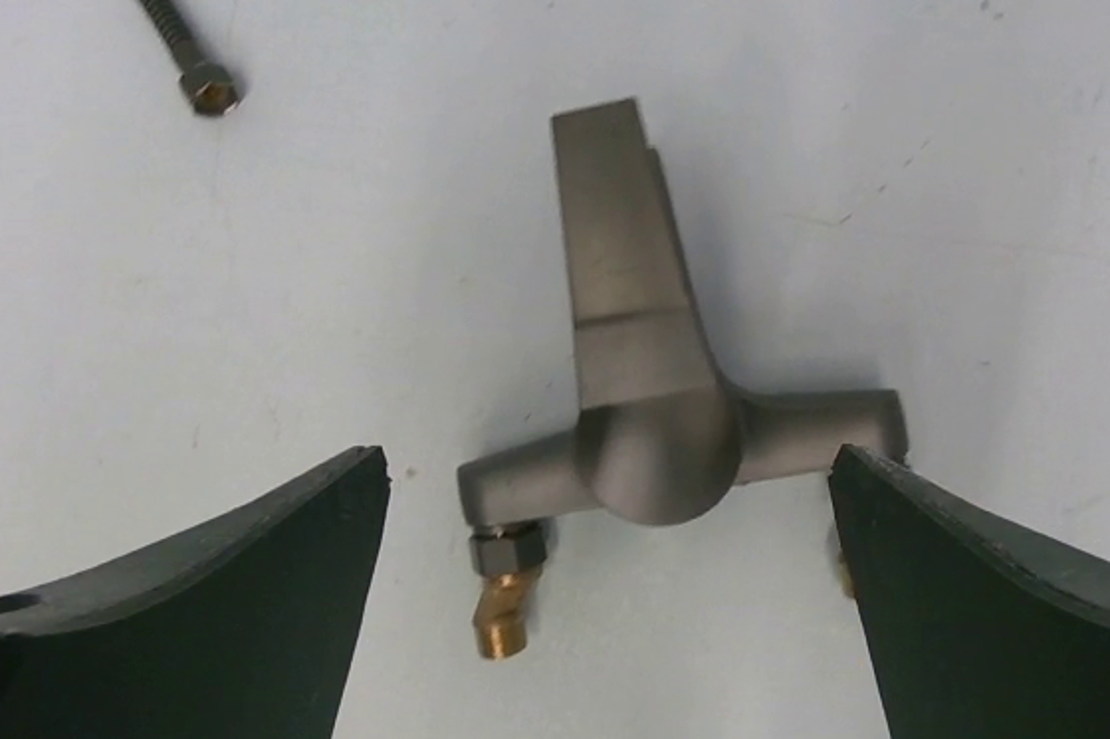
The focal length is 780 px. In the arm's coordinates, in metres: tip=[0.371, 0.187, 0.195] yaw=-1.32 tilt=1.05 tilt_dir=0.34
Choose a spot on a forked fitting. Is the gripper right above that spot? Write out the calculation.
Forked fitting: at (665, 436)
Where the gripper would land: (652, 472)
Error right in the image ≈ 0.004 m
Error up in the image ≈ 0.010 m
Image right, in the arm's axes = (cos(yaw), sin(yaw)) = (cos(-1.32), sin(-1.32)) = (0.248, -0.969)
Image up, in the arm's axes = (-sin(yaw), cos(yaw)) = (0.969, 0.248)
Move = error right * image right + error up * image up = 0.004 * (0.248, -0.969) + 0.010 * (0.969, 0.248) = (0.011, -0.001) m
Target = tip + move = (0.371, 0.187) + (0.011, -0.001) = (0.382, 0.186) m
Distance to move = sqrt(0.011^2 + (-0.001)^2) = 0.011 m
Lined up (within 0.02 m)? 0.011 < 0.02, so yes
